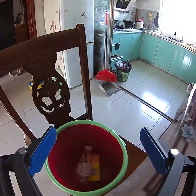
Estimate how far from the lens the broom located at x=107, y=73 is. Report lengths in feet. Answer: 5.0 ft.
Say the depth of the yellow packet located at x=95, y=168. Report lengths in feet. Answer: 1.3 ft.
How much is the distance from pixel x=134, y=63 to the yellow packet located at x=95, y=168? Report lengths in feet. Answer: 7.9 ft.
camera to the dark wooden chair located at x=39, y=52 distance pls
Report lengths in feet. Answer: 1.1 ft.
